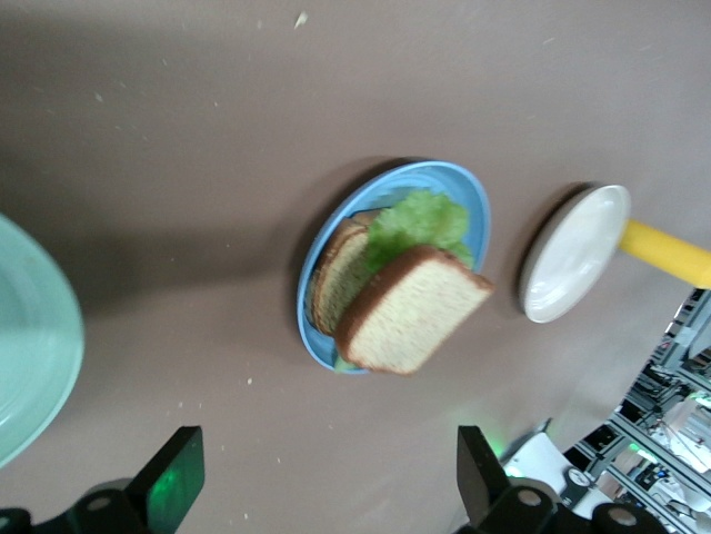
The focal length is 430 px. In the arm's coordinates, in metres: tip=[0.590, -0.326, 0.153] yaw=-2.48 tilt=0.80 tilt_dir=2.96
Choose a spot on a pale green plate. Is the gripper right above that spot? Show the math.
Pale green plate: at (40, 316)
Going straight down, the gripper lands at: (196, 245)
Offset right in the picture ≈ -0.087 m
Offset up in the picture ≈ -0.002 m
Picture right, in the arm's axes = (cos(yaw), sin(yaw)) = (cos(-2.48), sin(-2.48)) = (-0.789, -0.614)
Picture up, in the arm's axes = (-sin(yaw), cos(yaw)) = (0.614, -0.789)
Move = offset right × picture right + offset up × picture up = -0.087 × (-0.789, -0.614) + (-0.002) × (0.614, -0.789) = (0.067, 0.055) m
Goal = tip + move = (0.590, -0.326) + (0.067, 0.055) = (0.657, -0.271) m
Length of the move = √(0.067² + 0.055²) = 0.087 m
Lined up (within 0.02 m)? 0.087 ≥ 0.02, so no
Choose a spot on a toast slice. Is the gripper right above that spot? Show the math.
Toast slice: at (423, 294)
Going straight down, the gripper lands at: (196, 245)
Offset right in the picture ≈ 0.129 m
Offset up in the picture ≈ -0.055 m
Picture right, in the arm's axes = (cos(yaw), sin(yaw)) = (cos(-2.48), sin(-2.48)) = (-0.789, -0.614)
Picture up, in the arm's axes = (-sin(yaw), cos(yaw)) = (0.614, -0.789)
Move = offset right × picture right + offset up × picture up = 0.129 × (-0.789, -0.614) + (-0.055) × (0.614, -0.789) = (-0.136, -0.036) m
Goal = tip + move = (0.590, -0.326) + (-0.136, -0.036) = (0.454, -0.362) m
Length of the move = √((-0.136)² + (-0.036)²) = 0.141 m
Lined up (within 0.02 m)? 0.141 ≥ 0.02, so no
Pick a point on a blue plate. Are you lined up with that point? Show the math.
Blue plate: at (440, 177)
Going straight down, the gripper lands at: (196, 245)
Offset right in the picture ≈ 0.197 m
Offset up in the picture ≈ -0.005 m, ignoring height (the point only appears above the landing spot because of the viewpoint)
Picture right, in the arm's axes = (cos(yaw), sin(yaw)) = (cos(-2.48), sin(-2.48)) = (-0.789, -0.614)
Picture up, in the arm's axes = (-sin(yaw), cos(yaw)) = (0.614, -0.789)
Move = offset right × picture right + offset up × picture up = 0.197 × (-0.789, -0.614) + (-0.005) × (0.614, -0.789) = (-0.159, -0.117) m
Goal = tip + move = (0.590, -0.326) + (-0.159, -0.117) = (0.431, -0.443) m
Length of the move = √((-0.159)² + (-0.117)²) = 0.197 m
Lined up (within 0.02 m)? 0.197 ≥ 0.02, so no
